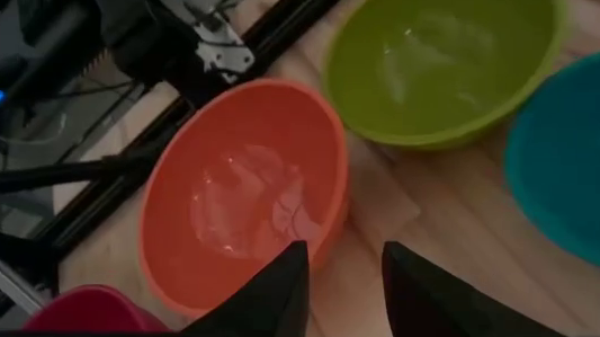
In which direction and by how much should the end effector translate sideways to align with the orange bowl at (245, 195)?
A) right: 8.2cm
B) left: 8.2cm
B
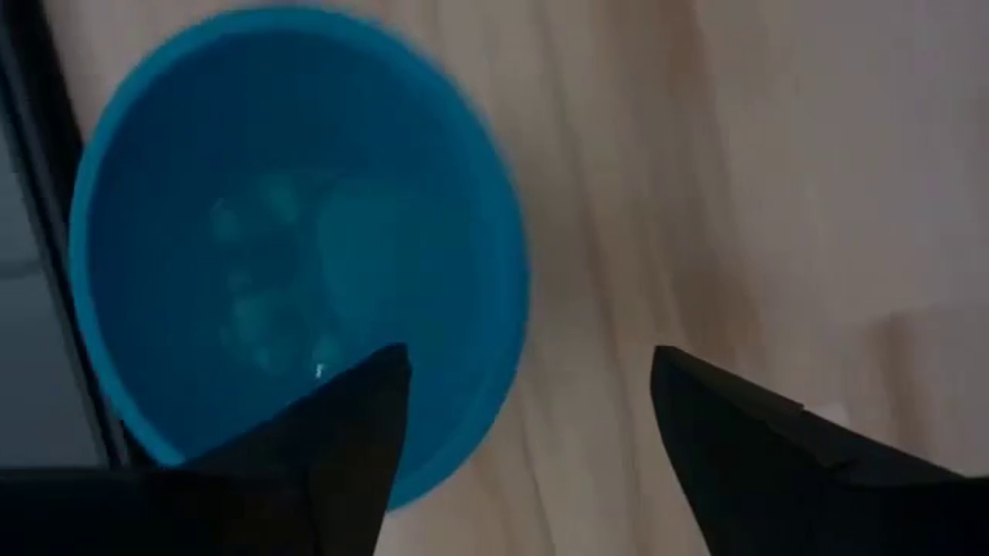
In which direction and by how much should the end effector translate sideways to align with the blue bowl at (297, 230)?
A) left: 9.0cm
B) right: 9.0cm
A
